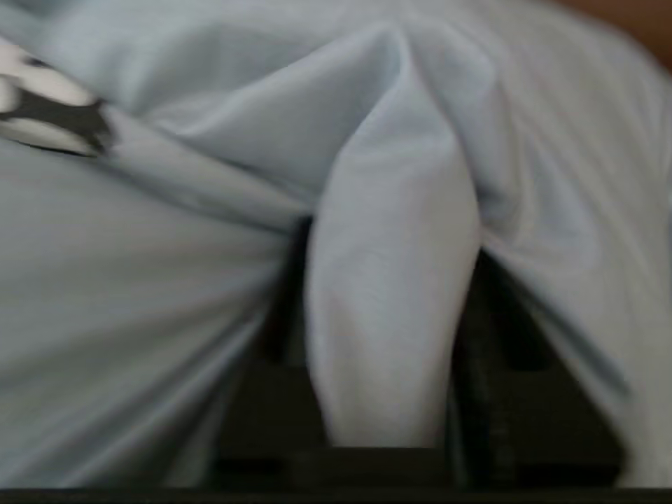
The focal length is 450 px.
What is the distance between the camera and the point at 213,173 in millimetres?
149

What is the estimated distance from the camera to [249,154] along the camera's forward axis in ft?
0.492

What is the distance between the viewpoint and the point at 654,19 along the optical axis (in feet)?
1.104

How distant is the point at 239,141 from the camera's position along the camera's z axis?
0.148 meters
